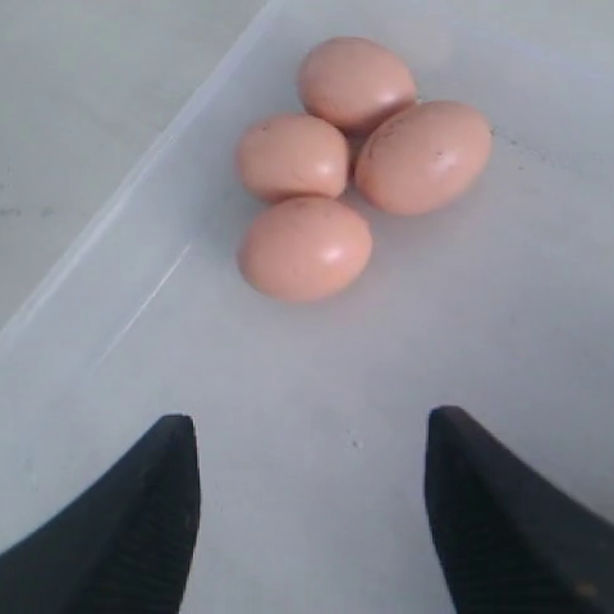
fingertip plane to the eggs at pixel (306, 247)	13.9 cm
